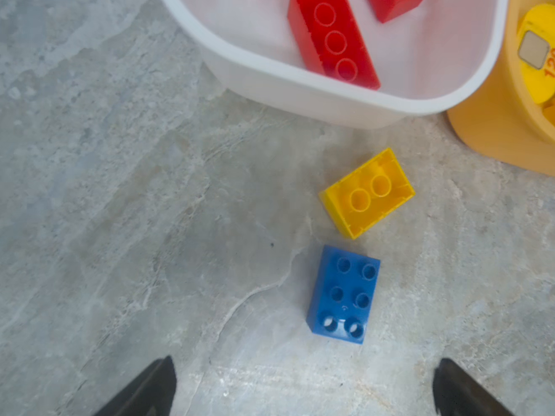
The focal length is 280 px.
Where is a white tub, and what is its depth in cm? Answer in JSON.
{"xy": [434, 50], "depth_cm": 17.9}
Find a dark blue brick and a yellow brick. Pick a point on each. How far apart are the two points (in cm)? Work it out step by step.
Dark blue brick: pixel (347, 271), depth ≈ 16.2 cm
Yellow brick: pixel (361, 199), depth ≈ 16.8 cm
Offset in the image plane ≈ 4.0 cm
Depth offset = 16.8 - 16.2 = 0.6 cm
Total distance = √(offset in the image plane² + depth offset²) = √(4.0² + 0.6²) = 4.0 cm
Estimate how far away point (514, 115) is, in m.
0.147
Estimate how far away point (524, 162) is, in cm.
19.0
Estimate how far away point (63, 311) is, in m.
0.156
